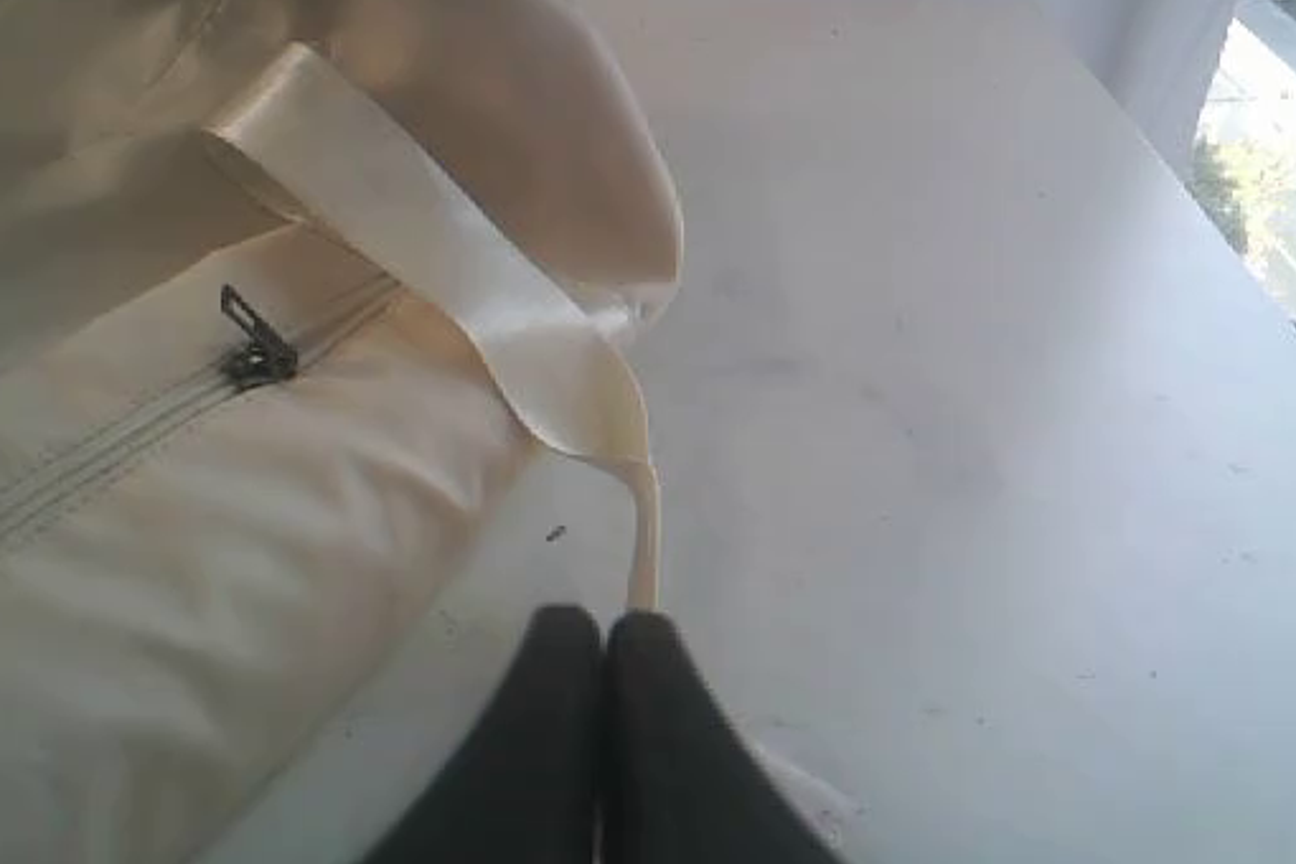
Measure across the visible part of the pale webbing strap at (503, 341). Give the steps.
Real size ≈ 15.9 cm
Edge pixels: (265, 73), (658, 516)
Size in the image = √((658 − 265)² + (516 − 73)²) = 592 px
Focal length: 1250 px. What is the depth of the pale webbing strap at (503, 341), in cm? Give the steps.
Distance from the camera = focal length × real size ÷ size in the image = 1250 × 15.9 ÷ 592 = 33.6 cm
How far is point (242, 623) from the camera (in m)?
0.251
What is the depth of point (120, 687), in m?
0.234
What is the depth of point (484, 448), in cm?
30.0
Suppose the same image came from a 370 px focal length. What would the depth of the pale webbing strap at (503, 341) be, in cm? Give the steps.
Distance from the camera = focal length × real size ÷ size in the image = 370 × 15.9 ÷ 592 = 9.9 cm
